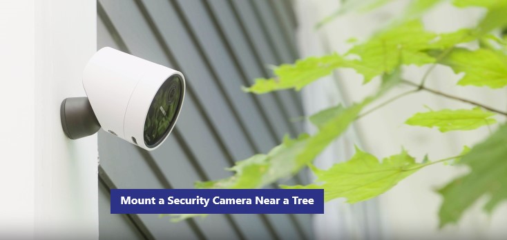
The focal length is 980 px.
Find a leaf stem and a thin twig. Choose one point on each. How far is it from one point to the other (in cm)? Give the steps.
Leaf stem: at (434, 162), depth ≈ 76.2 cm
Thin twig: at (387, 103), depth ≈ 71.0 cm
Gap across the image ≈ 6.3 cm
Depth gap = 76.2 - 71.0 = 5.2 cm
Distance = √(gap across the image² + depth gap²) = √(6.3² + 5.2²) = 8.2 cm
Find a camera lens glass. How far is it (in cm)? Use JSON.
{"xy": [163, 111], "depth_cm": 100.1}
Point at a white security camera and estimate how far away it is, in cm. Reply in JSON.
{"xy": [125, 100], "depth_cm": 96.4}
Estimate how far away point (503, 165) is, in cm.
61.1
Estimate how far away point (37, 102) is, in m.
0.93
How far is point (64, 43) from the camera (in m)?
1.01
